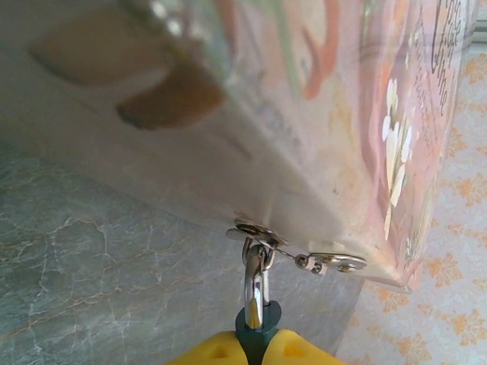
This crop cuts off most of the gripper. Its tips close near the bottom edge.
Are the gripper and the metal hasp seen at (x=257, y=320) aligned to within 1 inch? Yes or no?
Yes

